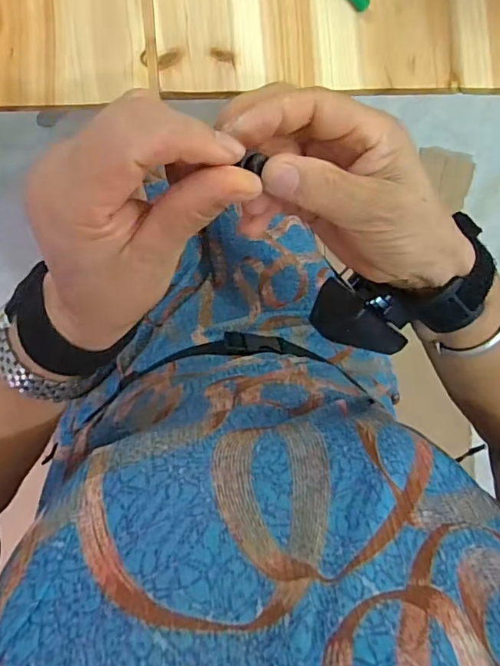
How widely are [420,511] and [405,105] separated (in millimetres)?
1148

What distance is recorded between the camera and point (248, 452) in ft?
0.89

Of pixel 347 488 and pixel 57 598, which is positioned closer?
pixel 57 598

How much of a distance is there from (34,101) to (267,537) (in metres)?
0.29

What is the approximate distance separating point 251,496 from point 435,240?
0.15 meters

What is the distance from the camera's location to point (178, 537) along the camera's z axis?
0.738ft

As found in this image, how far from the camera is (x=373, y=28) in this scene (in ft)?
1.03

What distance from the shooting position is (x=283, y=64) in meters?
0.31

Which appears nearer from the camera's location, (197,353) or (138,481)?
(138,481)

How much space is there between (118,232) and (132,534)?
126 millimetres

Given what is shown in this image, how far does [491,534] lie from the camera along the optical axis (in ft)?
0.81

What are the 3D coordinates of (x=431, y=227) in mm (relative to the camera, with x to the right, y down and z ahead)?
(85, -50, 219)

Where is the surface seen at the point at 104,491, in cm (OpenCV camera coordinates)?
(-6.6, 6.9, 25.0)

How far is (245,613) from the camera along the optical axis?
200mm

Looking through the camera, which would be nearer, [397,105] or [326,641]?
[326,641]

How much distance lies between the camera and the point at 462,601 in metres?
0.21

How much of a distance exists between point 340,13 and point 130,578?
13.75 inches

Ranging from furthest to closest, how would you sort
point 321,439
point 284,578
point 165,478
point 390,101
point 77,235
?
point 390,101, point 321,439, point 165,478, point 284,578, point 77,235

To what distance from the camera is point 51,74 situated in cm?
30.1

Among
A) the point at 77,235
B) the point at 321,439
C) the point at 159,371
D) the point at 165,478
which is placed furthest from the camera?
the point at 159,371

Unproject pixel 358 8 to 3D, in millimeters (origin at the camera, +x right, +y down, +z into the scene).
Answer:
(77, -232, 307)

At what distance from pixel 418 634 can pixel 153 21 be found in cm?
35.4

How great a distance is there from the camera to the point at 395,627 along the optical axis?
0.653 ft
